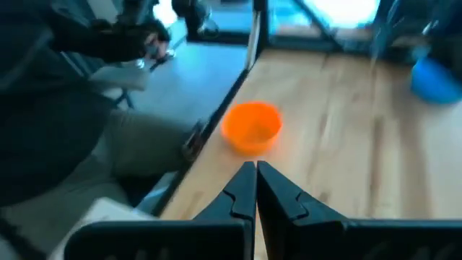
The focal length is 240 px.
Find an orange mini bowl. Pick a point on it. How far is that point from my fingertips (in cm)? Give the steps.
Where the fingertips would meet: pixel (258, 171), depth ≈ 10.9 cm
Orange mini bowl: pixel (251, 126), depth ≈ 51.2 cm
Forward = object depth − fingertip depth = 51.2 − 10.9 = 40.3 cm
Right of the fingertips ≈ 2.5 cm
Down from the fingertips ≈ -2.9 cm
Total distance = √(forward² + right² + down²) = √(40.3² + 2.5² + (-2.9)²) = 40.5 cm
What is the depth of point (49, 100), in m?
0.501
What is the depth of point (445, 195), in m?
0.361
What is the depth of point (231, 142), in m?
0.454
